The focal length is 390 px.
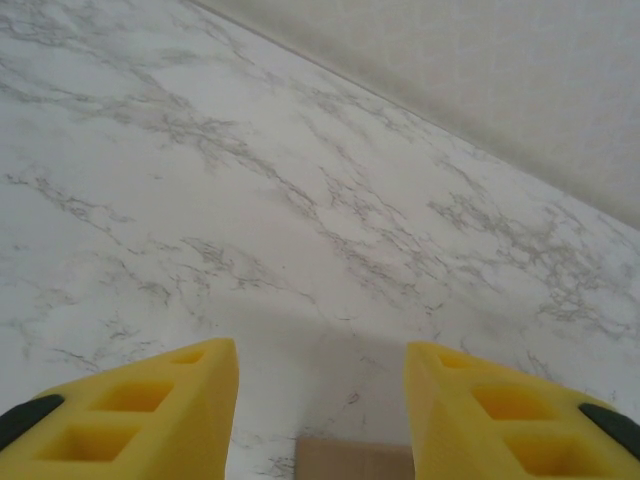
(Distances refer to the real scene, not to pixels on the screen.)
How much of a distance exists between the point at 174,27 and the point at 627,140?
2.230 feet

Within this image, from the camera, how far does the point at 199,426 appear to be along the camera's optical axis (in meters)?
0.069

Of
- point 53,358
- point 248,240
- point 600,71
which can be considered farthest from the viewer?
point 600,71

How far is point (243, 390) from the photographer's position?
30.5 centimetres

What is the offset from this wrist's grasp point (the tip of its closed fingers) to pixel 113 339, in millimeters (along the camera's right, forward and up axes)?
(-151, 188, -44)

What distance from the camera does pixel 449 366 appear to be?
0.258ft

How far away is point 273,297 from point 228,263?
51 millimetres

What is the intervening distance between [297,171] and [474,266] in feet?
0.823

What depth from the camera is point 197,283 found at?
0.330 metres

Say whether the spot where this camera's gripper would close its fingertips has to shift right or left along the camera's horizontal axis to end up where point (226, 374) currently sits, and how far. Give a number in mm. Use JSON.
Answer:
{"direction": "left", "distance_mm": 21}

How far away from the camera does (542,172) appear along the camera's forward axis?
676 millimetres

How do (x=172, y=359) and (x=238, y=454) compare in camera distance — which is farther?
(x=238, y=454)

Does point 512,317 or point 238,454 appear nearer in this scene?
point 238,454

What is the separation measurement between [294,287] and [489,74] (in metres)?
0.429

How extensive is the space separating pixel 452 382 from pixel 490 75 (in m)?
0.592

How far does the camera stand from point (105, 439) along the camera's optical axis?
0.193ft

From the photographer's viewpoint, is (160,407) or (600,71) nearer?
(160,407)

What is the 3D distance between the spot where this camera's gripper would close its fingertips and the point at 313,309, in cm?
27.3

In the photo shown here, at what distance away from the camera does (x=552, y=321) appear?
0.506 meters

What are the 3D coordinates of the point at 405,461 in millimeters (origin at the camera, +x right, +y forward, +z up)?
(74, 330, -189)

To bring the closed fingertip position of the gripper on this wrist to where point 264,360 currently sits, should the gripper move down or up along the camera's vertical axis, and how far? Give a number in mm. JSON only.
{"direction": "down", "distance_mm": 71}

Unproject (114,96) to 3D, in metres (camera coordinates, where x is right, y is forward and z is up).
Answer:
(-0.201, 0.383, 0.140)

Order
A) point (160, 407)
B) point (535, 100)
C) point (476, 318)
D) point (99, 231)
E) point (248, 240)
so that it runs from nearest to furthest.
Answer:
point (160, 407) → point (99, 231) → point (248, 240) → point (476, 318) → point (535, 100)

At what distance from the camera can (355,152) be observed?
1.627ft

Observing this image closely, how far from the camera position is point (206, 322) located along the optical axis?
0.318 meters

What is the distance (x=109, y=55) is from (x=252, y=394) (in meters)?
0.367

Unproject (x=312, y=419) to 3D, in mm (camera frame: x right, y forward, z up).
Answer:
(-5, 317, -147)
